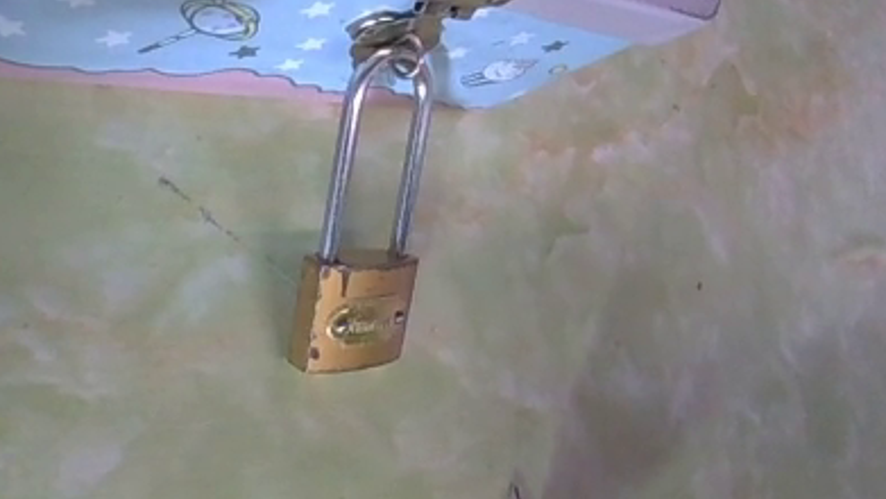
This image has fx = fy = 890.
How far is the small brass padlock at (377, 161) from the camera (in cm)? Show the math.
Physical size ≈ 7.3 cm
Opposite edges: (342, 371), (397, 45)
Size in the image = √((397 − 342)² + (371 − 45)²) = 331 px
Depth = focal length × physical size / size in the image = 890 × 7.3 / 331 = 19.6 cm
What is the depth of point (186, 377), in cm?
19.0
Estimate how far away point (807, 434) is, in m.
0.372
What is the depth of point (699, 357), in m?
0.326
